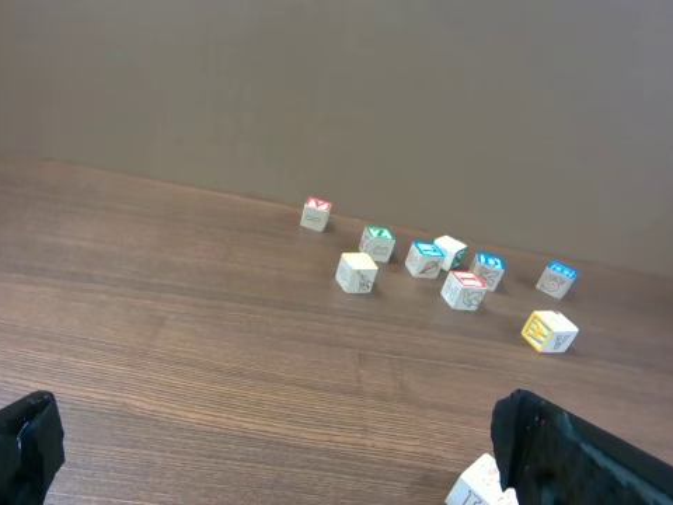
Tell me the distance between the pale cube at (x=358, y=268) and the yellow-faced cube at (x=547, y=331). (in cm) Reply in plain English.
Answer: roughly 18.7 cm
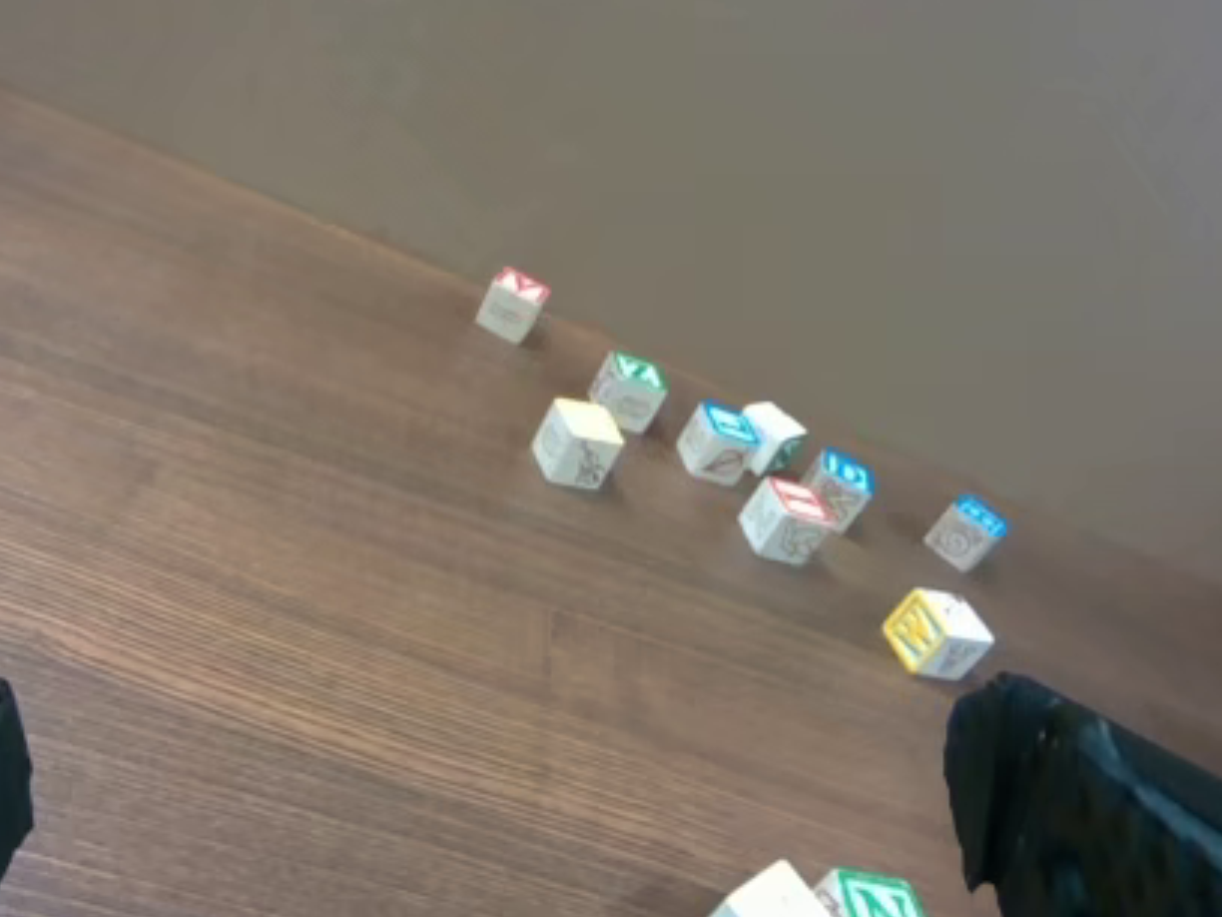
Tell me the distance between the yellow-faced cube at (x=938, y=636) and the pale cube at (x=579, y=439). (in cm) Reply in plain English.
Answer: roughly 18.9 cm
